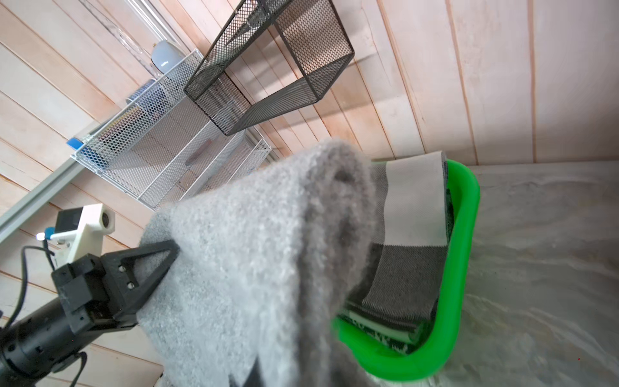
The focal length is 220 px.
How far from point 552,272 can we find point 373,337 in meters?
0.213

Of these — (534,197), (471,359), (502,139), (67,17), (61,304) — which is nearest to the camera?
(61,304)

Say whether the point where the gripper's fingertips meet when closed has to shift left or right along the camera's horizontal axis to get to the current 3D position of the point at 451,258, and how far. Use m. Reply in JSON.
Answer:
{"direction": "right", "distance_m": 0.161}

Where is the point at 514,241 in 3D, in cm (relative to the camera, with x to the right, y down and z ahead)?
(28.0, 6.0, 28.0)

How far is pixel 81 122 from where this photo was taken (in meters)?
0.467

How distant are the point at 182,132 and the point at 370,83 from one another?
0.486m

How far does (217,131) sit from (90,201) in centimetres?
32.4

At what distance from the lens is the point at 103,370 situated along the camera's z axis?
20.28 inches

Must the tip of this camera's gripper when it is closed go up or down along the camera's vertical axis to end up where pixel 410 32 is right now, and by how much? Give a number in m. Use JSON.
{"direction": "up", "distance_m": 0.272}

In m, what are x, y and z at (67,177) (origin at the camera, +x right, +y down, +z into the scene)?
(-0.483, -0.027, 0.451)

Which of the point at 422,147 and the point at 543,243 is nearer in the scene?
the point at 543,243

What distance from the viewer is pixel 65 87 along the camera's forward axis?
1.472 ft

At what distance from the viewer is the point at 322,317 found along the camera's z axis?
2.43 inches

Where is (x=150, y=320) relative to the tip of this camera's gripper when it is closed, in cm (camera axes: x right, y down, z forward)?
(-15.0, 7.1, 12.3)

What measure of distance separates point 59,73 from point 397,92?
2.223 ft

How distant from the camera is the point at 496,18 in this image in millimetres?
263

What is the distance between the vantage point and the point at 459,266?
0.714 ft

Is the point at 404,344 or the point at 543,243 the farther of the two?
the point at 543,243

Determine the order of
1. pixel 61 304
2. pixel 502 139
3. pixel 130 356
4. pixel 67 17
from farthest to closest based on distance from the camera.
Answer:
1. pixel 130 356
2. pixel 67 17
3. pixel 502 139
4. pixel 61 304

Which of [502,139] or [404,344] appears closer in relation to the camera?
[404,344]

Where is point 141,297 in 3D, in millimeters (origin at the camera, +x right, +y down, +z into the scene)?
(-158, 100, 218)

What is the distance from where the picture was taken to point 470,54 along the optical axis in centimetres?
30.1

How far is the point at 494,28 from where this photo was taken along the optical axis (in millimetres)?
270

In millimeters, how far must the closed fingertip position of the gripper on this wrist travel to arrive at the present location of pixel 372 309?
198

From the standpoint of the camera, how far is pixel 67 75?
44.9 centimetres

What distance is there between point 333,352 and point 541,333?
30.5 cm

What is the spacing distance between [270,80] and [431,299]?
0.512 meters
